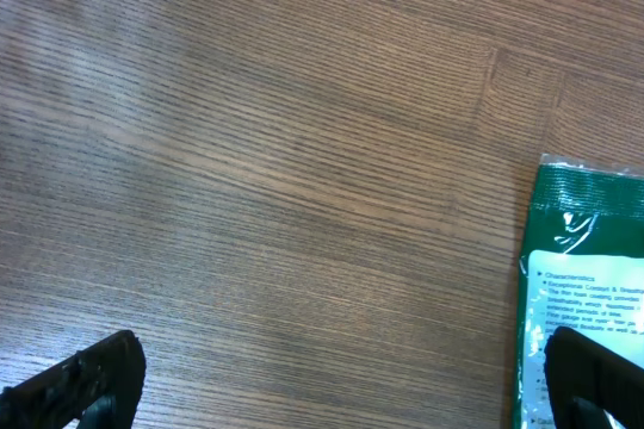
The along-axis distance from the fingertips to the green packet works out to 87 mm.
Seen from the wrist camera, the green packet is offset from the fingertips by 135 mm right.
